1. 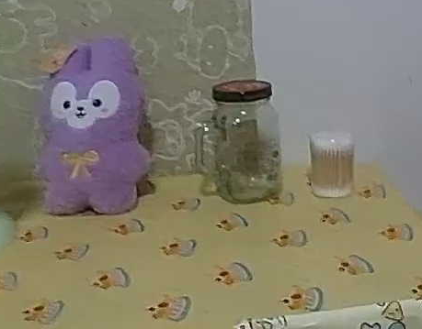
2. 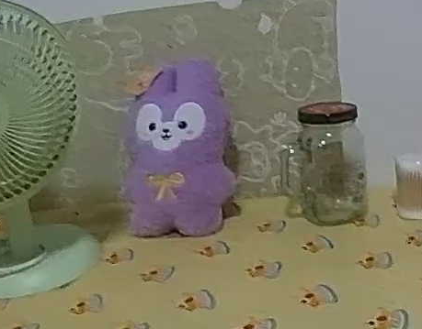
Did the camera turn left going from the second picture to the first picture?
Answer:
no
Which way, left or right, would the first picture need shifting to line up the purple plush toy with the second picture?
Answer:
right
